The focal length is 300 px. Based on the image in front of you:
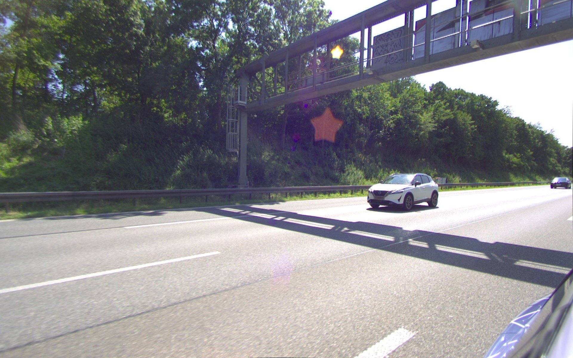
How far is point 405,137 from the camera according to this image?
40.1 metres

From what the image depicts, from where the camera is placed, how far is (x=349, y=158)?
3198cm

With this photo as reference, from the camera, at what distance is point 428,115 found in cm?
4534

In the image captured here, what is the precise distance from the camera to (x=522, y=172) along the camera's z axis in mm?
74473

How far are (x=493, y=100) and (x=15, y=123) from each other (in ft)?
251

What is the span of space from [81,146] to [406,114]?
37.8m

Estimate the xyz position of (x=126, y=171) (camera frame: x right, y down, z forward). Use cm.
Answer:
(-831, -18, 1581)

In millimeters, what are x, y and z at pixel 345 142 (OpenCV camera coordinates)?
(8628, -4430, 40795)

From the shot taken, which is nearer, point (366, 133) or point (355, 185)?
point (355, 185)

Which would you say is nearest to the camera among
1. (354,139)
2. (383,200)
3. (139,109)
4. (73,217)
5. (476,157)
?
(73,217)

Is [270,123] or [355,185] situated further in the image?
[270,123]

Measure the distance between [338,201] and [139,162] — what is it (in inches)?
468

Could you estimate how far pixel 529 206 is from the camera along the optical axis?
1469cm

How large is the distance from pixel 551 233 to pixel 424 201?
676 centimetres

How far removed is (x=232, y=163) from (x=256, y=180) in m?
2.22

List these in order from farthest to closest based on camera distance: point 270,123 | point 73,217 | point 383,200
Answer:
point 270,123 → point 383,200 → point 73,217

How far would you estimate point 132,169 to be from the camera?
16.3 metres

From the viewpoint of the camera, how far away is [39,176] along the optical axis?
539 inches

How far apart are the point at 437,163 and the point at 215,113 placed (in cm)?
3942

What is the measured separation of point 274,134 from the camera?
2899 cm

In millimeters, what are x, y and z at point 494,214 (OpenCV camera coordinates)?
(8164, 1464, 11424)

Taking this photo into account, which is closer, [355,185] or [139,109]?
[139,109]

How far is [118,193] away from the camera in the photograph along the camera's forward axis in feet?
39.5
